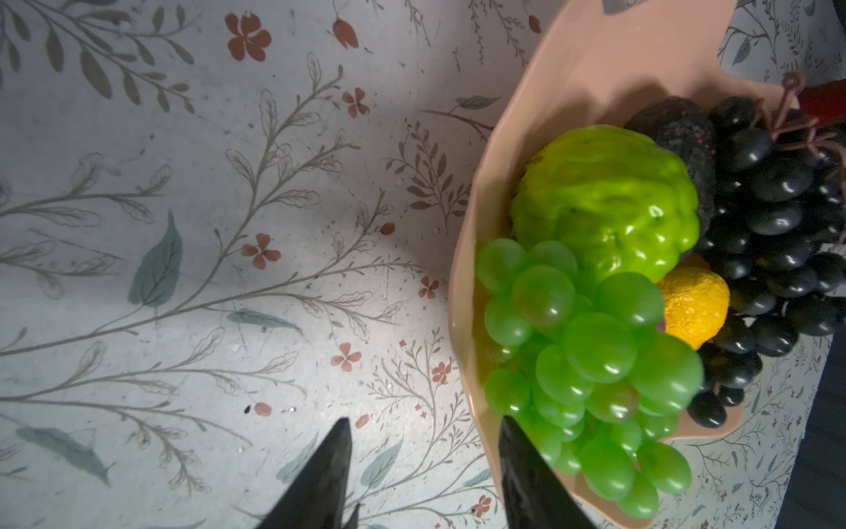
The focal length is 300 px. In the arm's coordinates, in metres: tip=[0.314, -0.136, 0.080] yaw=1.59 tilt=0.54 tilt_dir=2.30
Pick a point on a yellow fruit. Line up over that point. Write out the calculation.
Yellow fruit: at (694, 289)
Spot straight below the gripper: (366, 353)
Gap right in the picture ≈ 0.172 m
Gap up in the picture ≈ 0.030 m
Picture right, in the arm's axes = (cos(yaw), sin(yaw)) = (cos(1.59), sin(1.59)) = (-0.019, 1.000)
Picture up, in the arm's axes = (-sin(yaw), cos(yaw)) = (-1.000, -0.019)
Move = gap right × picture right + gap up × picture up = 0.172 × (-0.019, 1.000) + 0.030 × (-1.000, -0.019) = (-0.033, 0.171) m
Target = tip + move = (0.314, -0.136) + (-0.033, 0.171) = (0.281, 0.035) m
Length of the move = √((-0.033)² + 0.171²) = 0.174 m
Lined up before the move (within 0.02 m)? 0.174 ≥ 0.02, so no
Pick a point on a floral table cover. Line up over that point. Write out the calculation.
Floral table cover: at (239, 151)
Spot straight below the gripper: (366, 353)
Gap right in the picture ≈ -0.051 m
Gap up in the picture ≈ 0.090 m
Picture right, in the arm's axes = (cos(yaw), sin(yaw)) = (cos(1.59), sin(1.59)) = (-0.019, 1.000)
Picture up, in the arm's axes = (-sin(yaw), cos(yaw)) = (-1.000, -0.019)
Move = gap right × picture right + gap up × picture up = -0.051 × (-0.019, 1.000) + 0.090 × (-1.000, -0.019) = (-0.089, -0.053) m
Target = tip + move = (0.314, -0.136) + (-0.089, -0.053) = (0.225, -0.189) m
Length of the move = √((-0.089)² + (-0.053)²) = 0.104 m
Lined up before the move (within 0.02 m)? 0.104 ≥ 0.02, so no
